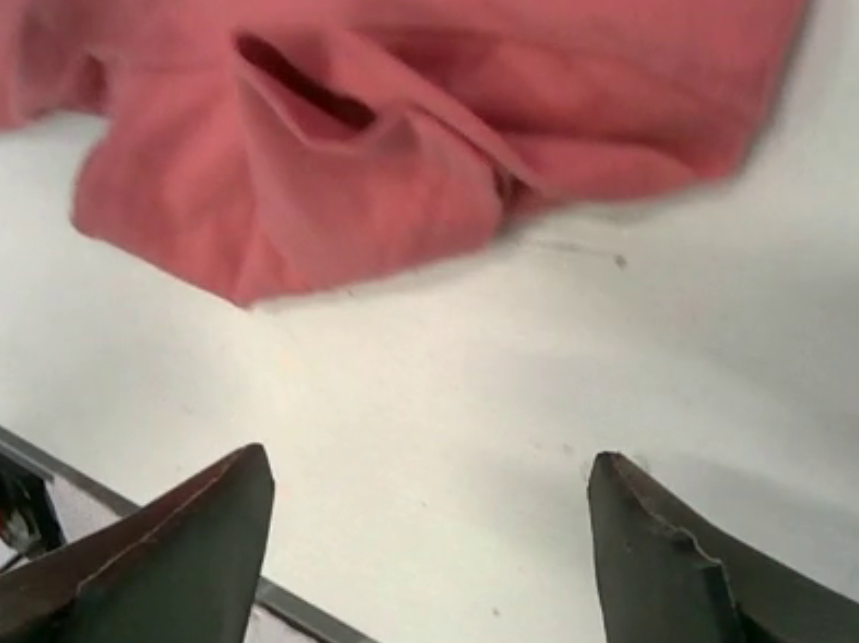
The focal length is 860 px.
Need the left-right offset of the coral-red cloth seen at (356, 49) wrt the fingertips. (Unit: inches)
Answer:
0.6in to the left
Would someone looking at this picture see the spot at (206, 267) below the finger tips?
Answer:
no
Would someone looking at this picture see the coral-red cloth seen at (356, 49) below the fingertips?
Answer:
no
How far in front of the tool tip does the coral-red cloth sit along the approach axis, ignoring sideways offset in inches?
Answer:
2.7in
